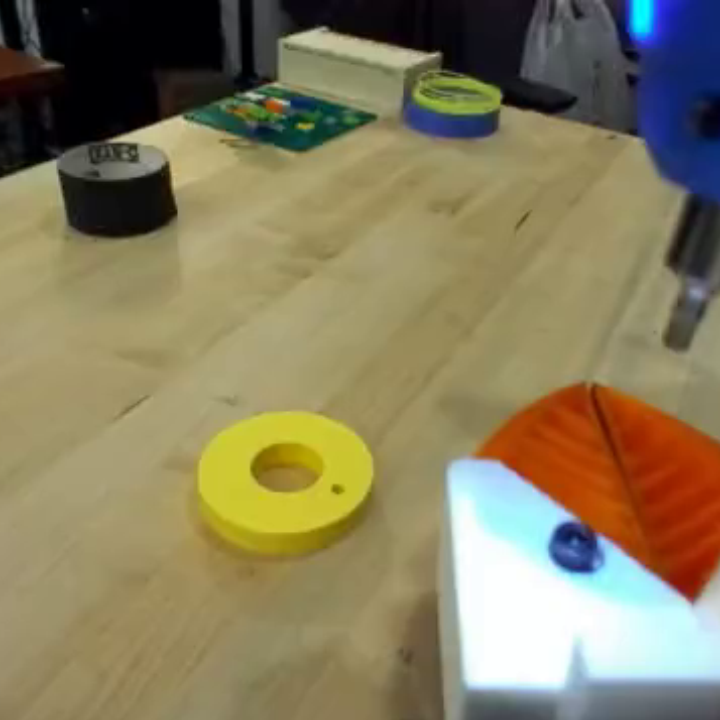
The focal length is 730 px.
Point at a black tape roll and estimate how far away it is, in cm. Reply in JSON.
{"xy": [117, 182], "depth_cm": 55.7}
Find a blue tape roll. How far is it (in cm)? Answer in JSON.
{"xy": [430, 122], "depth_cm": 84.5}
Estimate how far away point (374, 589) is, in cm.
33.4
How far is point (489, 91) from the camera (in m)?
0.909
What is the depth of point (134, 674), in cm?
29.1
